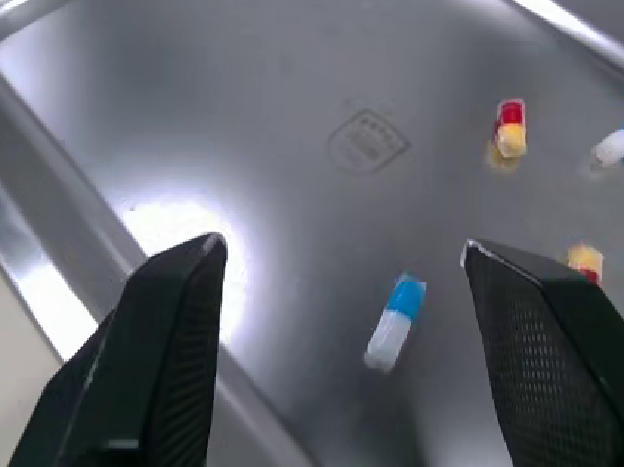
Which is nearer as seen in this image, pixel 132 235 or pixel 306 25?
pixel 132 235

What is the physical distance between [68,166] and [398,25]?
121mm

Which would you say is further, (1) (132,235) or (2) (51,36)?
(2) (51,36)

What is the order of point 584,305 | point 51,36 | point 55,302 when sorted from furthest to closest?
point 51,36
point 55,302
point 584,305

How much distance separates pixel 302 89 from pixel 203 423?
13.0 centimetres

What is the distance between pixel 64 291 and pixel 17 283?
0.037ft

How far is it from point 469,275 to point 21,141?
14.0 cm

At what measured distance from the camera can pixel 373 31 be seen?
20.0 centimetres

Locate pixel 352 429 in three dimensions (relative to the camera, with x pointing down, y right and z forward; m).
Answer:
(0.045, 0.009, 0.133)

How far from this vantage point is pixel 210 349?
87 mm

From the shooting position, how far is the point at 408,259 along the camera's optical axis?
0.517ft

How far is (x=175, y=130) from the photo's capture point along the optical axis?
17.6 centimetres

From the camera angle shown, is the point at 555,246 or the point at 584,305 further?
the point at 555,246

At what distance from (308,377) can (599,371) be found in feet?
0.281

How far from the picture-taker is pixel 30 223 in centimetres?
13.5

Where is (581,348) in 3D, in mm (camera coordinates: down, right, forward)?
(13, 30, 66)

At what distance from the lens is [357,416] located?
0.135m

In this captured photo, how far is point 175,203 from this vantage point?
0.538 ft

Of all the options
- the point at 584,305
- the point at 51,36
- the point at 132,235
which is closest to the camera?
the point at 584,305

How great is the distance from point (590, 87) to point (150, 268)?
0.554 feet

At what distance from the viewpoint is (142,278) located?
0.251 feet

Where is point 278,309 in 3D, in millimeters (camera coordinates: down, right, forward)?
(20, -9, 149)

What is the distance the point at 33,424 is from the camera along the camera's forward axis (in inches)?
2.41
